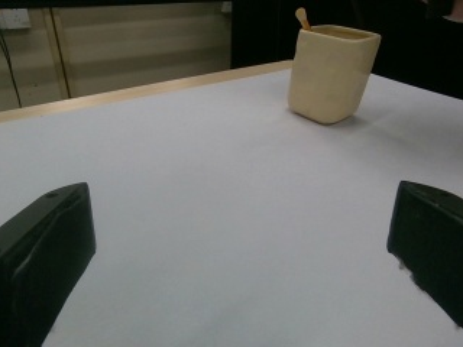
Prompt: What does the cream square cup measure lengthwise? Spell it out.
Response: Fourteen centimetres.

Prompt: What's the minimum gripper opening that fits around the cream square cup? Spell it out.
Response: Nine centimetres.

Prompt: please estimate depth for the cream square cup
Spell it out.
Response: Thirty-seven centimetres.

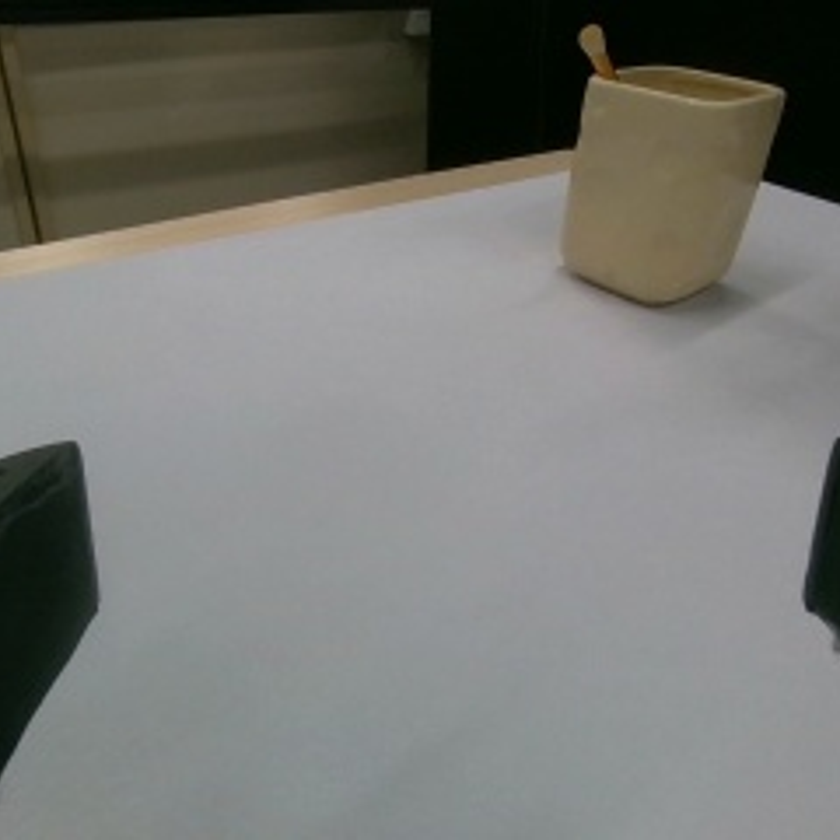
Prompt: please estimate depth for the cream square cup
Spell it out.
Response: Thirty-seven centimetres.

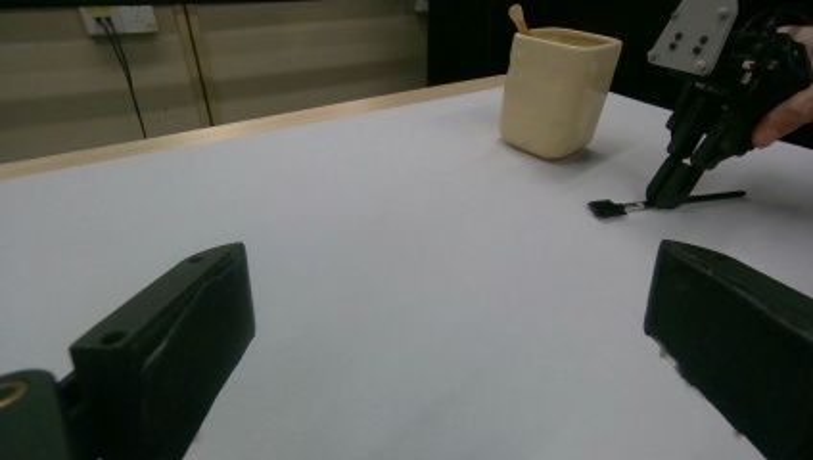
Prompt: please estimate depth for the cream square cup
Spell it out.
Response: Thirty-seven centimetres.

